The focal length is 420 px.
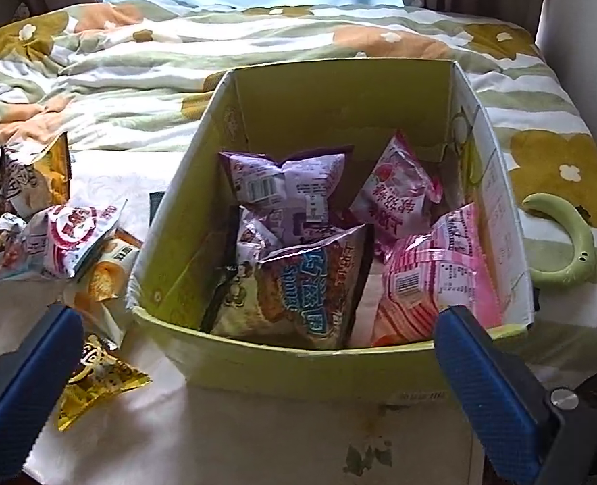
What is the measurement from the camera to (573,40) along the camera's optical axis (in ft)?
3.029

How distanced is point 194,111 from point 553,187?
736 mm

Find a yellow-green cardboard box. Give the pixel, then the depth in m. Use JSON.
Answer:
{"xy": [310, 370], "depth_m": 0.228}

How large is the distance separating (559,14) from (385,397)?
1334mm

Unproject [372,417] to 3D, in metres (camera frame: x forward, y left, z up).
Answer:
(0.289, -0.057, -0.132)

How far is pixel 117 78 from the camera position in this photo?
0.946m

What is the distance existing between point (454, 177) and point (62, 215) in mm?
372

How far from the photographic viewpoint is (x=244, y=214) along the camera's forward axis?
32.0cm

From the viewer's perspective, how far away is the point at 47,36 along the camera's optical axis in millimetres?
1030

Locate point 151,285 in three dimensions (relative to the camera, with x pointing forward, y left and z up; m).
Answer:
(0.261, 0.096, -0.030)

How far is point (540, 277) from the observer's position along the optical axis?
1.719ft

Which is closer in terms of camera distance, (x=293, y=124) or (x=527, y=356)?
(x=293, y=124)

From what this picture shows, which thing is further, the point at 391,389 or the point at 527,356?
the point at 527,356

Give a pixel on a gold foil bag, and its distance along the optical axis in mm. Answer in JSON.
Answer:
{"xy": [97, 384], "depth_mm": 277}

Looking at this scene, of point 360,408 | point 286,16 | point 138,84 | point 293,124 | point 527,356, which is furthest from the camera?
point 286,16

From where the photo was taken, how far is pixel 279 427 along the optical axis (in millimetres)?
293

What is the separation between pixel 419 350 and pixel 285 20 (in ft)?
3.475

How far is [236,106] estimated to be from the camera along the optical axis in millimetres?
406

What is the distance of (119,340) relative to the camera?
12.50 inches
